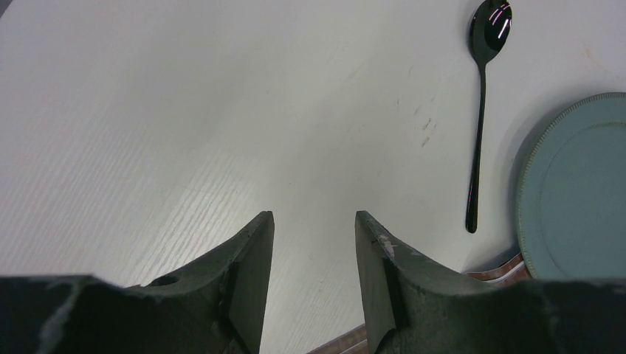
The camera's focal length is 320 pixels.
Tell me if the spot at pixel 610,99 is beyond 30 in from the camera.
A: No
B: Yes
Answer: A
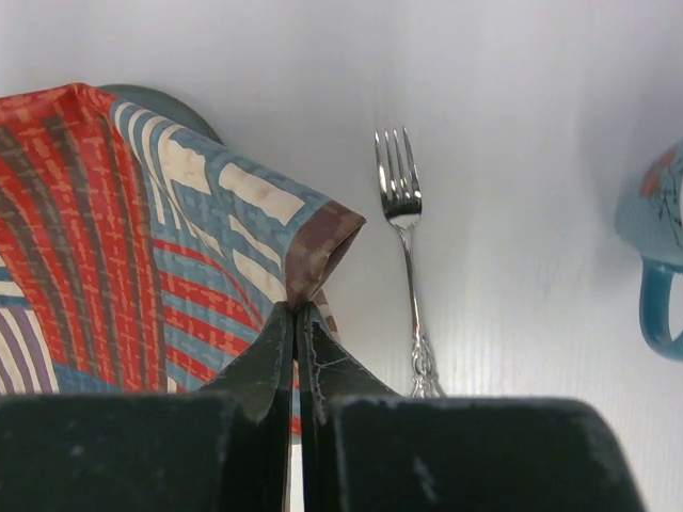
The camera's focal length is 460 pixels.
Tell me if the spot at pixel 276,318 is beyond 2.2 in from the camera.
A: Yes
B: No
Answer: A
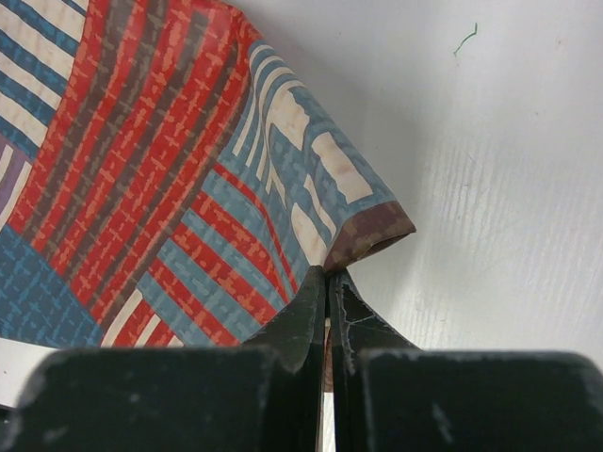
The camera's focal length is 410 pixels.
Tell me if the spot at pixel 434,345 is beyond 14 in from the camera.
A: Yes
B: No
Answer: B
